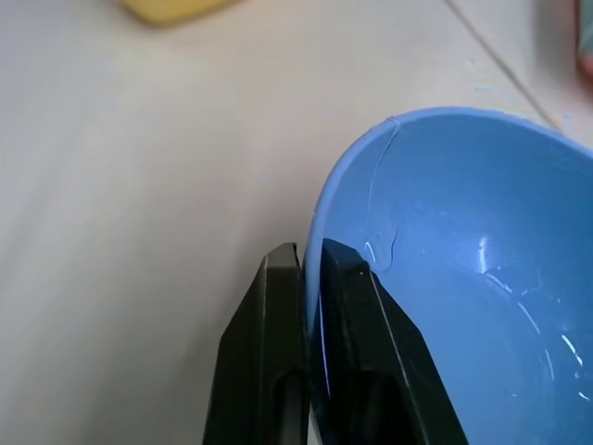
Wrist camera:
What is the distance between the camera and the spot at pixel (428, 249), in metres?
0.143m

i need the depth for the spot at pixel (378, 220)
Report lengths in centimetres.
13.1cm

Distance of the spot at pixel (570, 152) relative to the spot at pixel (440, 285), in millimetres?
62mm

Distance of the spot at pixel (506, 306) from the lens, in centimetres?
14.4cm

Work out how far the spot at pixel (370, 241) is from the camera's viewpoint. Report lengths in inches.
5.2in

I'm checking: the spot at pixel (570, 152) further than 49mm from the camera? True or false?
true

